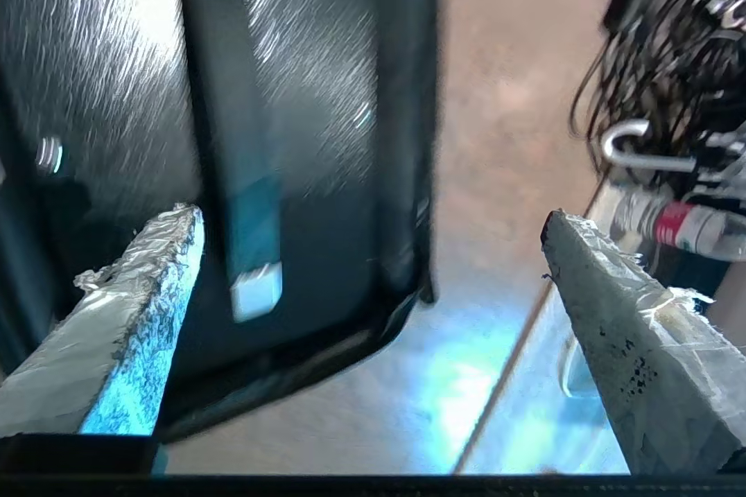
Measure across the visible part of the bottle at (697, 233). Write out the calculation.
True size ~ 6.4 cm
Endpoints: (693, 251), (705, 207)
Size in the image = sqrt((705 - 693)**2 + (251 - 207)**2) = 46 px
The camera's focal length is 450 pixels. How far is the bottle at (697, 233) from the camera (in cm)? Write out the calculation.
Distance from the camera = focal length * true size / size in the image = 450 * 6.4 / 46 = 62.6 cm
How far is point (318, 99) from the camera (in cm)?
22.8
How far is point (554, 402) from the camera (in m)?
0.81
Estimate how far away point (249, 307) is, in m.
0.24
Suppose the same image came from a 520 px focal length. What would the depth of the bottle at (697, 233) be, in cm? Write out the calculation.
Distance from the camera = focal length * true size / size in the image = 520 * 6.4 / 46 = 72.3 cm
